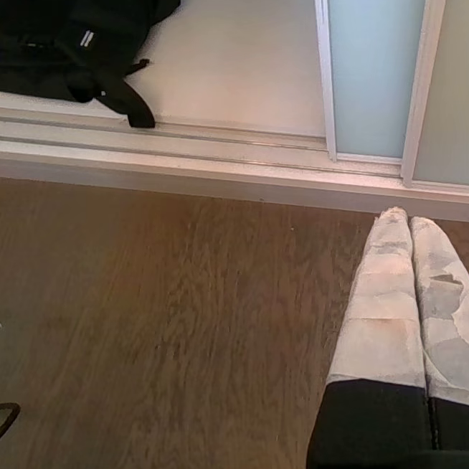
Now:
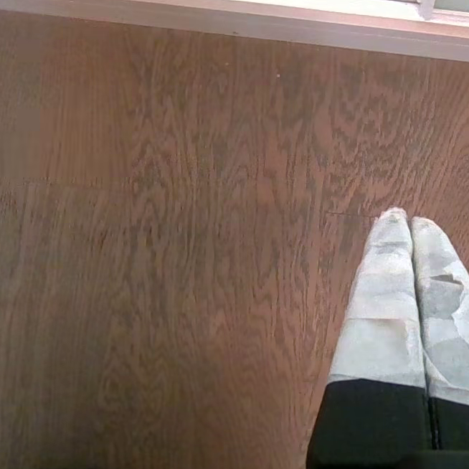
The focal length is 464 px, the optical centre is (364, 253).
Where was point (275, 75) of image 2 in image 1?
[290, 228]
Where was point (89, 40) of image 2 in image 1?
[152, 204]
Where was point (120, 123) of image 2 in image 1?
[166, 262]
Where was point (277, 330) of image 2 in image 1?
[281, 434]
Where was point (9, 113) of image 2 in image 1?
[80, 255]
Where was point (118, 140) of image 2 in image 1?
[163, 274]
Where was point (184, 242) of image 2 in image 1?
[206, 356]
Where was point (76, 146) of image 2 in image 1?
[128, 279]
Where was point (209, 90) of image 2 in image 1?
[239, 239]
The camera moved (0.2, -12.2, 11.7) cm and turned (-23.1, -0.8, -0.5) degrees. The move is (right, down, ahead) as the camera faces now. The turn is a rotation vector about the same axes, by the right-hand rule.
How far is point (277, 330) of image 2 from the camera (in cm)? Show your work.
Match in image 1: (281, 434)
Lens distortion: small
Corrected for the turn = (281, 434) rotated by (23.1, 0.8, 0.5) degrees = (292, 238)
Parallax in y = 238 - 330 = -92 px
Pixels from centre = 238 - 253 = -15 px
Depth = (focal length × move down - pixels from centre × move ahead) / parallax = (464 × (-12.2) - (-15) × 11.7) / (-92) = (-5660.8 - (-175.5)) / (-92) = -5485.3 / (-92) = 59.6 cm
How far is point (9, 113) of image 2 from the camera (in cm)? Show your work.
Match in image 1: (80, 255)
Lens distortion: too large to triangulate
Depth ≈ 60.7 cm
